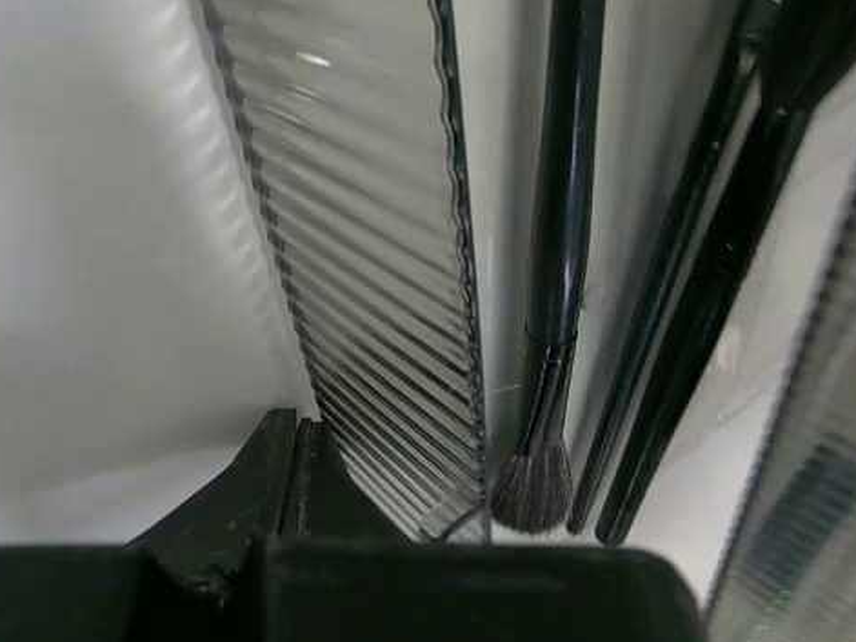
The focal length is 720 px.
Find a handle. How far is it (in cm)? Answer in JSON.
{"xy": [747, 204], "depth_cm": 15.6}
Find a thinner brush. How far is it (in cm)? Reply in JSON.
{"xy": [533, 486], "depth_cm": 19.1}
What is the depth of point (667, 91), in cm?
15.2
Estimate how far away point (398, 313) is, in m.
0.12
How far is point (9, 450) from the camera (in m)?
0.12
